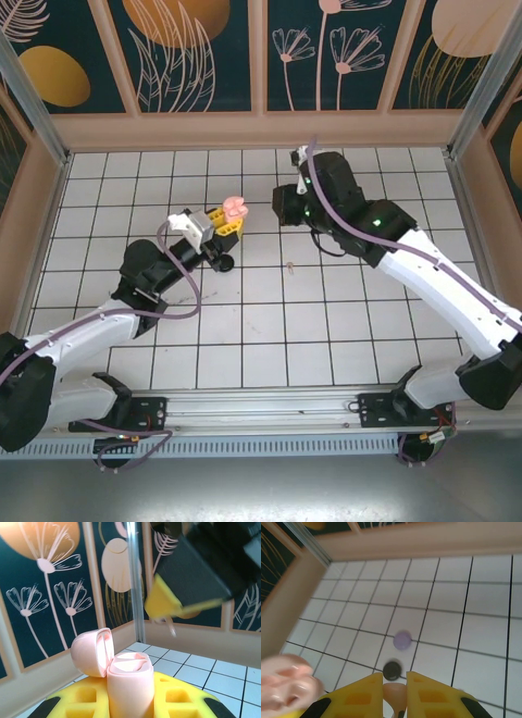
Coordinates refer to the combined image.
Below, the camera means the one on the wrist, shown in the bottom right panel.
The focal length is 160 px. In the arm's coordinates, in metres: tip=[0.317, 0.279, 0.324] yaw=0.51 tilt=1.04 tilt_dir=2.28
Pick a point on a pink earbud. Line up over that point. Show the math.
Pink earbud: at (394, 695)
Where the gripper would land: (395, 681)
Error right in the picture ≈ -0.001 m
Error up in the picture ≈ -0.008 m
Picture right, in the arm's axes = (cos(yaw), sin(yaw)) = (cos(0.51), sin(0.51)) = (0.873, 0.488)
Picture up, in the arm's axes = (-sin(yaw), cos(yaw)) = (-0.488, 0.873)
Move = error right · picture right + error up · picture up = -0.001 · (0.873, 0.488) + (-0.008) · (-0.488, 0.873) = (0.003, -0.007) m
New position = tip + move = (0.317, 0.279) + (0.003, -0.007) = (0.320, 0.272) m
Length of the move = √(0.003² + (-0.007)²) = 0.008 m
Lined up to begin with (within 0.02 m)? 0.008 < 0.02, so yes
